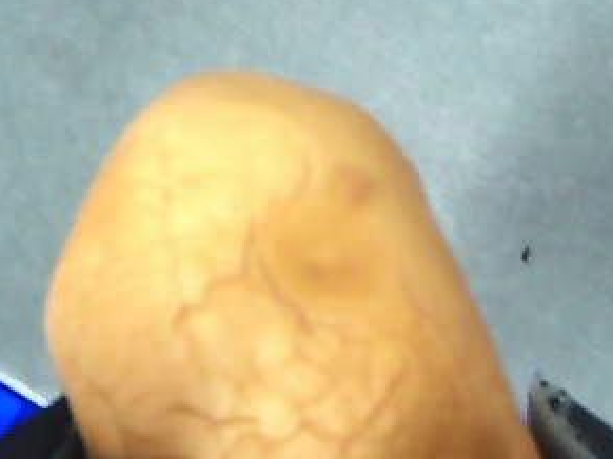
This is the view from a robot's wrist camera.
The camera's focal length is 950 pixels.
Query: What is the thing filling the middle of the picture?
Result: It looks like a potato, with tan-yellow skin marked by fine brownish lines.
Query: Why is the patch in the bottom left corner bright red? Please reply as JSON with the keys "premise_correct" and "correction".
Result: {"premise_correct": false, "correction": "The patch in the bottom left corner is bright blue, not red."}
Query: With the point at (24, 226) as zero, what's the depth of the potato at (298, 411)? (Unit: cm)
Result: -24.7 centimetres
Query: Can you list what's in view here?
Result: There is a large tan-yellow potato-like object, a grey surface with a small dark speck, a bit of blue with a white edge, and dark gripper tips at the lower edges.
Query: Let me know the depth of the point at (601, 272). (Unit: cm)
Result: 34.0 centimetres
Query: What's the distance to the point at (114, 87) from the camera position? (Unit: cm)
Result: 34.4 centimetres
